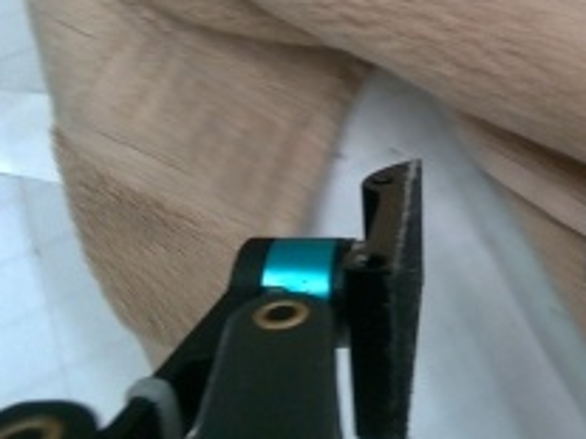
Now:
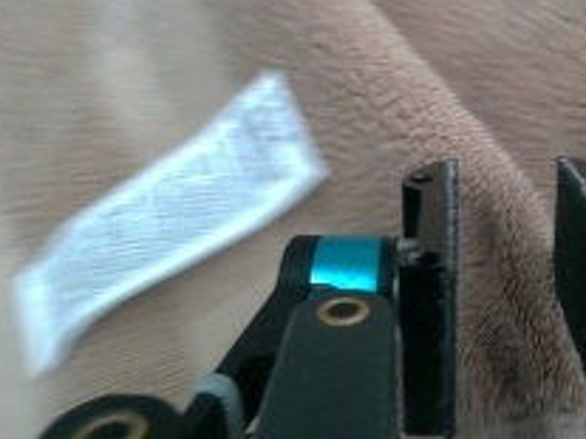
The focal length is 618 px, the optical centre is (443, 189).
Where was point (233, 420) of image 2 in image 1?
on the gripper
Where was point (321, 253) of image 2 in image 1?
on the gripper
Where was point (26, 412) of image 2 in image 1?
out of view
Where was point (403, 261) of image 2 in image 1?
on the gripper
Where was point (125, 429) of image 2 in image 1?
on the gripper
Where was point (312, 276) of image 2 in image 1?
on the gripper
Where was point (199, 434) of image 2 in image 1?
on the gripper
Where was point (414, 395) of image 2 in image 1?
on the gripper
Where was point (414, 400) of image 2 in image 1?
on the gripper
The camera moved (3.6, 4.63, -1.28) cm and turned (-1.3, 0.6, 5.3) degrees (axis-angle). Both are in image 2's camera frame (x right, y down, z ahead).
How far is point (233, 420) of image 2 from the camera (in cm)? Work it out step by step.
Match in image 1: it moves with the camera, so can't triangulate
Depth by eye ≈ 6.4 cm
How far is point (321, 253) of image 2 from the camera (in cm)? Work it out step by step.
Match in image 1: it moves with the camera, so can't triangulate
Depth by eye ≈ 8.2 cm
